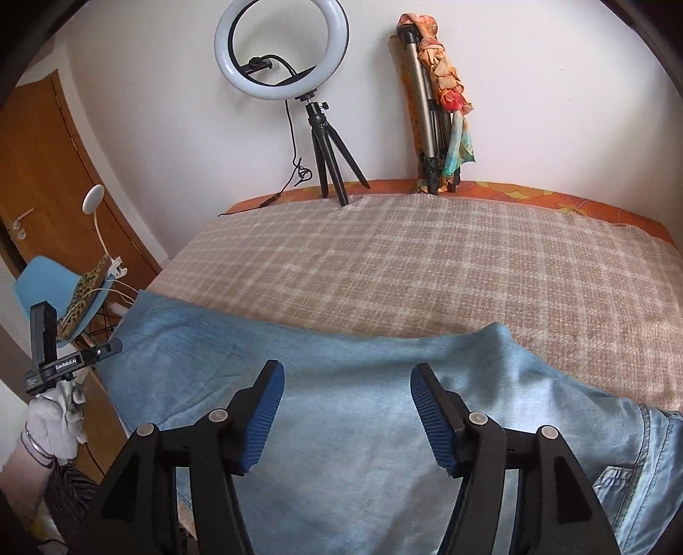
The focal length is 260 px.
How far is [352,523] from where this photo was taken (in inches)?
5.40

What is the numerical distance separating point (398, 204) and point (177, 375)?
1.418 feet

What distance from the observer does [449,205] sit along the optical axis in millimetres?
385

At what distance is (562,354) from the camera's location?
177 mm

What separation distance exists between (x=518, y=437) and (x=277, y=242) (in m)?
0.45

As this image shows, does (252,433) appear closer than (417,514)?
Yes

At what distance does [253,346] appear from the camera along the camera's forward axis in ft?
0.91

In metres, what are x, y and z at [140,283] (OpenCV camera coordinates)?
(-1.479, -0.086, 1.499)

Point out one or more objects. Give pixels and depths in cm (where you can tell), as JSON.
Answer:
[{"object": "blue chair", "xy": [51, 289]}, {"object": "small tripod", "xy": [319, 130], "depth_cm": 41.2}, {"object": "scarf", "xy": [440, 94], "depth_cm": 29.0}]

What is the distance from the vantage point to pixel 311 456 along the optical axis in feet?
0.60

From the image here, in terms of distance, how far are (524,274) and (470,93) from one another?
0.32m

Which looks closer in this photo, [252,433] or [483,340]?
[252,433]

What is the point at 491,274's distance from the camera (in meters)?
0.27

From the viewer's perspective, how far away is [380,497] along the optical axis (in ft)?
0.48

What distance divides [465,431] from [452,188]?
445 millimetres

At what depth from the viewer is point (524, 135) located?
1.022 feet

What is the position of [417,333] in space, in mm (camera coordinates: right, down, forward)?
(70, 36, 247)

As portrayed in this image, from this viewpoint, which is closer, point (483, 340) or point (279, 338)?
point (483, 340)
